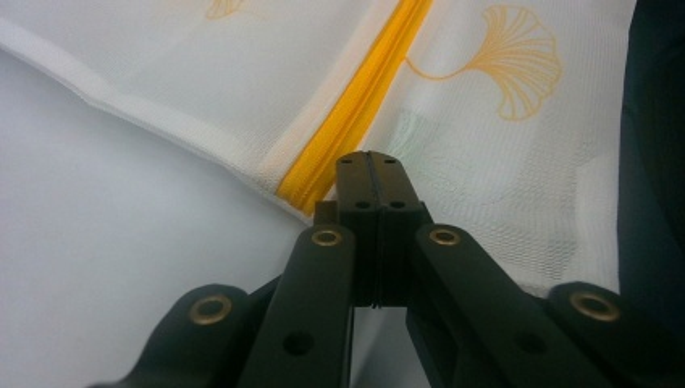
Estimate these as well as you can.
Input: What's the additional depth of the zipper located at x=364, y=104 compared with point x=582, y=256, in metres?
Output: approximately 0.024 m
Input: What's the distance between the zipper located at x=364, y=104 and point x=582, y=256, in metres?
Output: approximately 0.080 m
Input: Tell me the distance between the camera and point x=254, y=180. [metres]
Output: approximately 0.105 m
